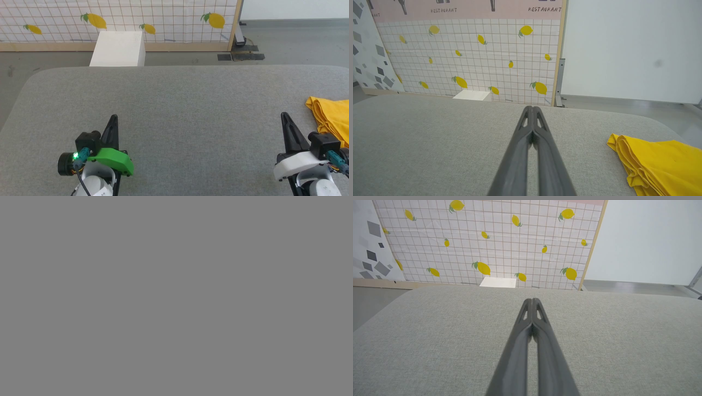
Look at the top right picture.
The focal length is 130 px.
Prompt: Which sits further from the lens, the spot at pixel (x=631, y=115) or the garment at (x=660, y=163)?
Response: spot at pixel (x=631, y=115)

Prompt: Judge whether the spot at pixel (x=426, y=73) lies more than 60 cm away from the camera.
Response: yep

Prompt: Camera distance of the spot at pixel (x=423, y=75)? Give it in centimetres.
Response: 103.1

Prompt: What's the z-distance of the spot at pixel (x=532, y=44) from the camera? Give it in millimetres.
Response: 800

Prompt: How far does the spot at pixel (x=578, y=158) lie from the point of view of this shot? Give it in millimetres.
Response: 258

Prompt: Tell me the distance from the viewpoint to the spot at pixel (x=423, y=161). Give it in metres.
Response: 0.243

